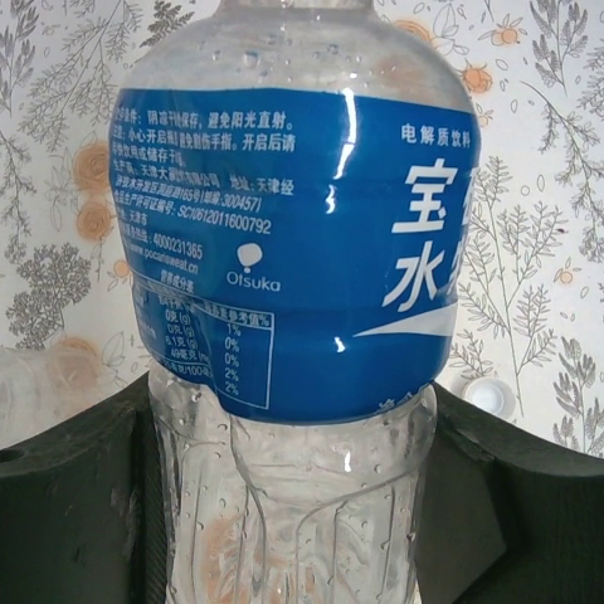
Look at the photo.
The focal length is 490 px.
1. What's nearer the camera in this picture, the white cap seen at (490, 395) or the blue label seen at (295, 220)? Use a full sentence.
Between the white cap seen at (490, 395) and the blue label seen at (295, 220), the one more in the foreground is the blue label.
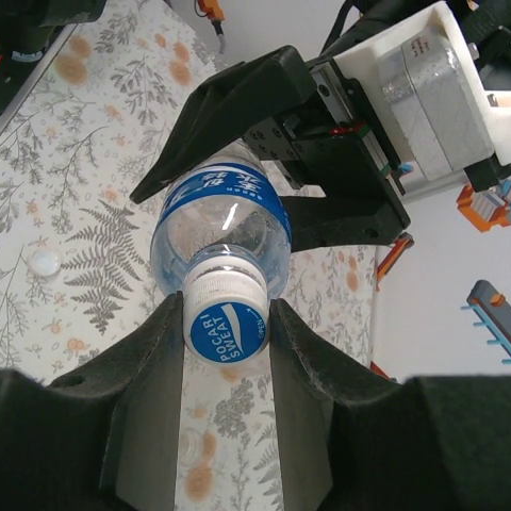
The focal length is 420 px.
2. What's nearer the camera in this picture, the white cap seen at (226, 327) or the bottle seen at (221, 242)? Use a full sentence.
Between the white cap seen at (226, 327) and the bottle seen at (221, 242), the one more in the foreground is the white cap.
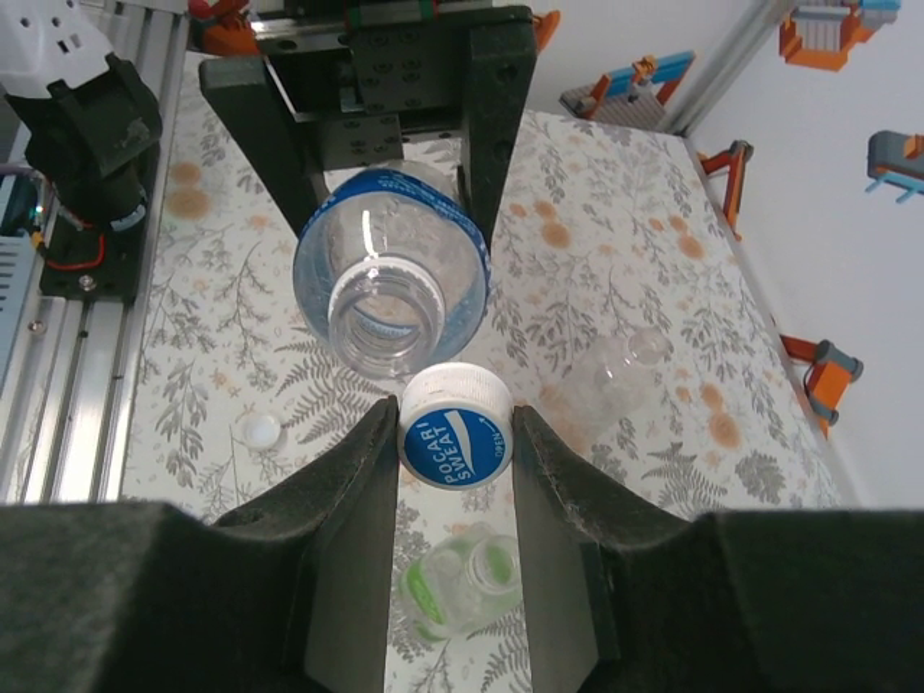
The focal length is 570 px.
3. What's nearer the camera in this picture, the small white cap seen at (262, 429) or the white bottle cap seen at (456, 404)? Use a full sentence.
Between the small white cap seen at (262, 429) and the white bottle cap seen at (456, 404), the one more in the foreground is the white bottle cap.
